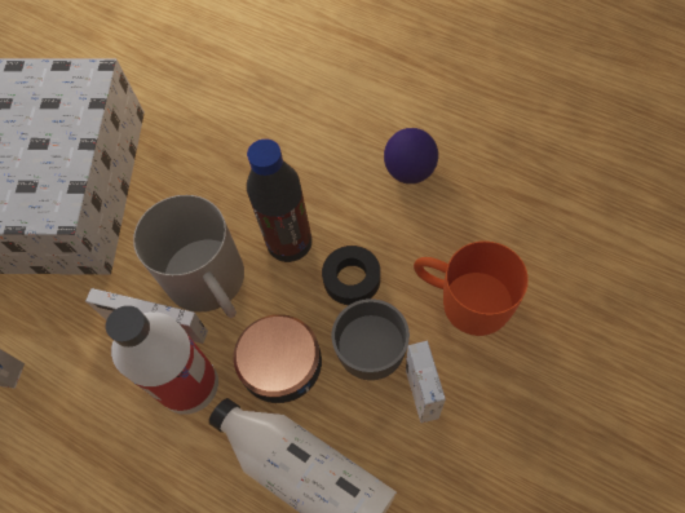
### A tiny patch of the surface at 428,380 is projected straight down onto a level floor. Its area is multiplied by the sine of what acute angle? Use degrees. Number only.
90

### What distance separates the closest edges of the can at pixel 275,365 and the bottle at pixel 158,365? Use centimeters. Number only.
2.3

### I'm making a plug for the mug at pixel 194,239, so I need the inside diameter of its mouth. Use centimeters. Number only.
8.7

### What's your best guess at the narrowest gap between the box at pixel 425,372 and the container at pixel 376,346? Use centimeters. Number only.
0.5

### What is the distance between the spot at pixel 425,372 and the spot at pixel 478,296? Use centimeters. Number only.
14.2

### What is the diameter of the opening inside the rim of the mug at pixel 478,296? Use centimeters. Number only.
7.6

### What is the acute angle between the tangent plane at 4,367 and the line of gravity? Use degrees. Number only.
0

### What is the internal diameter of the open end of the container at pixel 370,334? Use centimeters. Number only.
7.0

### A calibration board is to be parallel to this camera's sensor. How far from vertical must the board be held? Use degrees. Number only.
62

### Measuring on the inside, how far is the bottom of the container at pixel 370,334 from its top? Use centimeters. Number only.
3.0

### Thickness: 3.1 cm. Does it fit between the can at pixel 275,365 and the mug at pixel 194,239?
no

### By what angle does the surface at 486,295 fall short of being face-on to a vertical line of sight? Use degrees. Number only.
0

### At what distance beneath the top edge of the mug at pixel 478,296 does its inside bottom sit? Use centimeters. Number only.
6.2

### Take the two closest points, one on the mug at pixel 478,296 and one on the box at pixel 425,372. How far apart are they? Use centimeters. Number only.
5.1

